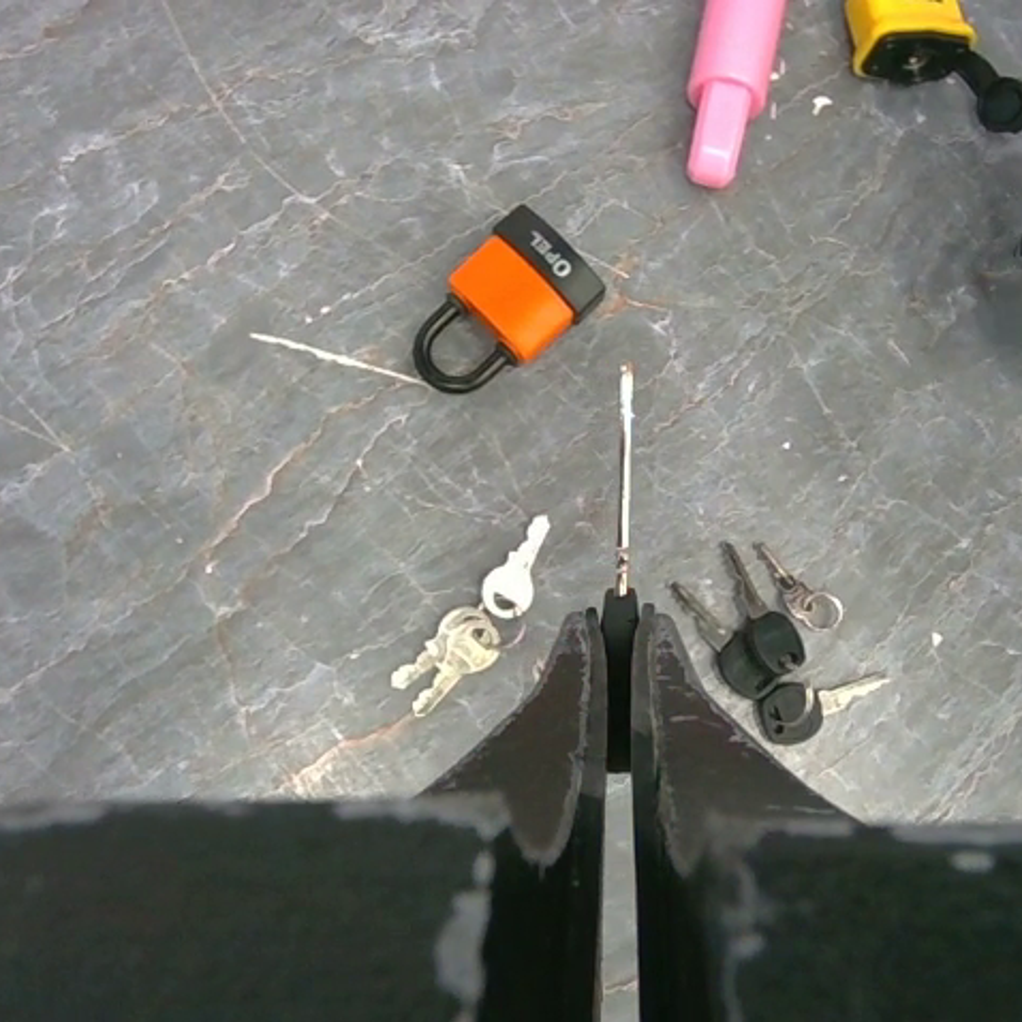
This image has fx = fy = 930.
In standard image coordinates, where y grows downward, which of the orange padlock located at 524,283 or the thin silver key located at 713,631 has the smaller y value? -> the orange padlock
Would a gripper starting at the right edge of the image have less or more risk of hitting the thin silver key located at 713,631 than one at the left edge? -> more
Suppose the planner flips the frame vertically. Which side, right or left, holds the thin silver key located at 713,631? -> right
